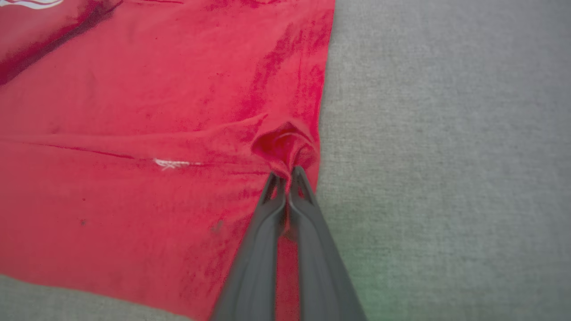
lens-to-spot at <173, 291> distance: 10.4 centimeters.
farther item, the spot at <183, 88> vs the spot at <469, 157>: The spot at <183, 88>.
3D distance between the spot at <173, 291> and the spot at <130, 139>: 9.1 centimeters.
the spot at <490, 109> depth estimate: 13.1 centimeters.
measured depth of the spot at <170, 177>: 12.2 centimeters.
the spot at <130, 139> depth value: 13.1 centimeters.
